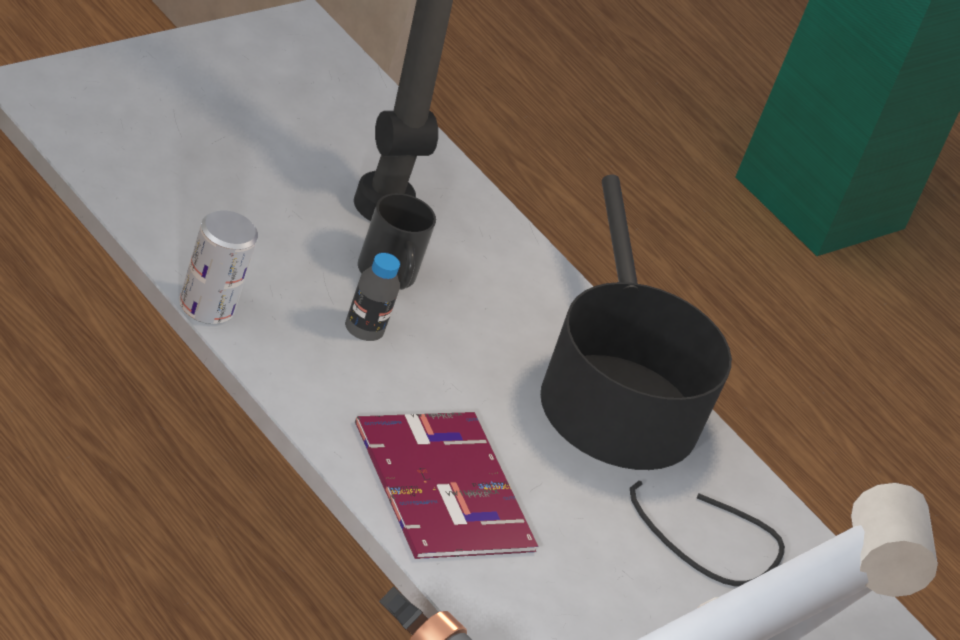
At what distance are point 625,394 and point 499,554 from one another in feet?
0.81

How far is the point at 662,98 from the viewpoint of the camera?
5707 mm

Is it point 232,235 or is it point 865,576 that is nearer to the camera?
point 865,576

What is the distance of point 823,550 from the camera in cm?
339.2

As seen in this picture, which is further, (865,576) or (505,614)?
(505,614)

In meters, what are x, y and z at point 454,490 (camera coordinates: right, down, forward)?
(-0.028, 0.190, 3.734)

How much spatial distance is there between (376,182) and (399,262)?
0.734 ft

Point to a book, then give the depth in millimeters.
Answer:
[445, 485], 3736 millimeters

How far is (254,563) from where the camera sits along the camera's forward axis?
180.33 inches

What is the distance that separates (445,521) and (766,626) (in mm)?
461

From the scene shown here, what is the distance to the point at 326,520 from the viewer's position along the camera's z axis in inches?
184.44

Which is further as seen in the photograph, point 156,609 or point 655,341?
point 156,609

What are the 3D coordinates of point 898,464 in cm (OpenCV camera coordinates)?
(64.1, 22.1, 513.5)

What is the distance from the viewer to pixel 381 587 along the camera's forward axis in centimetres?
461.4

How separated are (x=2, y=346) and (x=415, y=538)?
1.28m

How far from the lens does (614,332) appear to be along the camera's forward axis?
397.6 cm

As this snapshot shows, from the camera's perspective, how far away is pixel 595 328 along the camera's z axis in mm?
3962

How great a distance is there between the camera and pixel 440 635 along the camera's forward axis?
11.179ft
